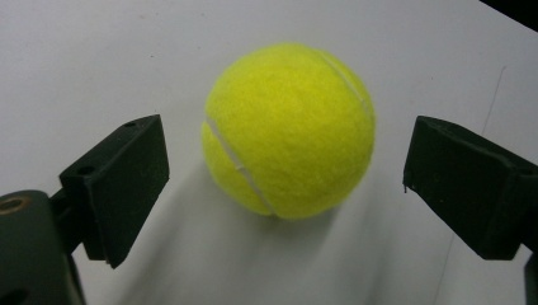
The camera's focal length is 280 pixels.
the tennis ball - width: 2.2 inches
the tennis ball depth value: 3.1 inches
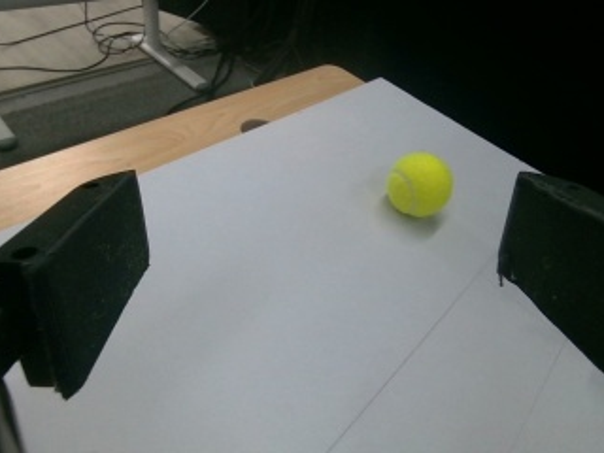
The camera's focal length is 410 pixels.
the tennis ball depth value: 15.8 inches
